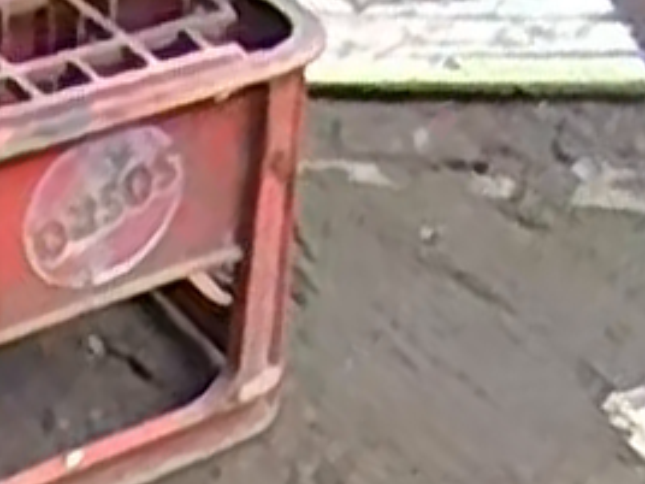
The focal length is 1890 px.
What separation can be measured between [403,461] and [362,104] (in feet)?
1.290

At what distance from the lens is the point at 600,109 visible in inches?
54.74

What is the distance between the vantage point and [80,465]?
3.134 ft

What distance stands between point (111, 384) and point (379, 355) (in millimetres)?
157

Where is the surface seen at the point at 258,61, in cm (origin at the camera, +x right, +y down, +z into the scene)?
(-3.1, -8.7, 91.0)

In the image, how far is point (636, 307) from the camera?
3.820 feet

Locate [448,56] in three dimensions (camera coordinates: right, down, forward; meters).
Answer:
(0.093, -0.138, 1.418)

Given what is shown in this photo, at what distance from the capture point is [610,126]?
4.505 feet

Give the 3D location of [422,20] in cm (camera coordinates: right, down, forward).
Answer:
(7.8, -17.3, 148.7)

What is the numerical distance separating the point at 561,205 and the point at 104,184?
48.1 centimetres

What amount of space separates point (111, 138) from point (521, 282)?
1.301 ft

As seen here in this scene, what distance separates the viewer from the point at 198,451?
101.8 centimetres

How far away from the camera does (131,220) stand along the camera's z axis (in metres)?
0.902

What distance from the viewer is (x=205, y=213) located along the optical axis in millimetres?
939

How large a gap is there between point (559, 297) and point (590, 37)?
35.5 cm

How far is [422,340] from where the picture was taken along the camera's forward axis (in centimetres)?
113.6

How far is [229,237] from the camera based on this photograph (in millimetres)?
959
